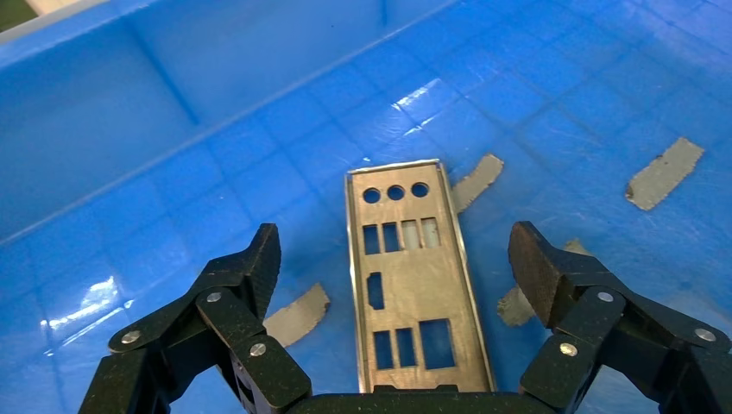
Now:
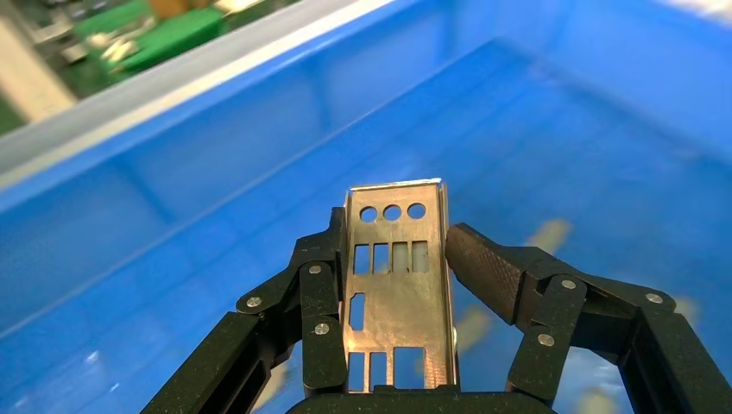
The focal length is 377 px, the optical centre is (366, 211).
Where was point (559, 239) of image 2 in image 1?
[689, 164]
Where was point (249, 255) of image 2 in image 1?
[290, 166]
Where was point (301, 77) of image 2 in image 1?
out of view
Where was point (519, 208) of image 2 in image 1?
[633, 123]
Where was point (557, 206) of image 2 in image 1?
[687, 122]
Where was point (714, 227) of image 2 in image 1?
out of view
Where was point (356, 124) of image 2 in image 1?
[421, 21]
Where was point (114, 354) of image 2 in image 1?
[136, 267]
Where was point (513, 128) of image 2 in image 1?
[627, 26]
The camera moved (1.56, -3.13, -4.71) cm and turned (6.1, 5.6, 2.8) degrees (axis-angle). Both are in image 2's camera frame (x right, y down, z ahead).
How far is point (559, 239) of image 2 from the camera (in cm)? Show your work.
Same point in image 1: (689, 164)
Lens distortion: small
Without the rotation = (689, 164) rotated by (-6.1, -5.6, -2.8) degrees = (626, 193)
Parallax in x = 626 - 559 = 67 px
Pixels from centre = 626 - 366 = 260 px
Depth = (focal length × move right - pixels from centre × move ahead) / parallax = (377 × 1.56 - 260 × (-4.71)) / 67 = (588.12 - (-1224.6)) / 67 = 1812.72 / 67 = 27.1 cm
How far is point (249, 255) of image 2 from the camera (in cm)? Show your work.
Same point in image 1: (290, 166)
Lens distortion: small
Without the rotation = (290, 166) rotated by (-6.1, -5.6, -2.8) degrees = (250, 210)
Parallax in y = 210 - 255 = -45 px
Pixels from centre = 210 - 211 = -1 px
Depth = (focal length × move down - pixels from centre × move ahead) / parallax = (377 × (-3.13) - (-1) × (-4.71)) / (-45) = (-1180.01 - 4.71) / (-45) = -1184.72 / (-45) = 26.3 cm
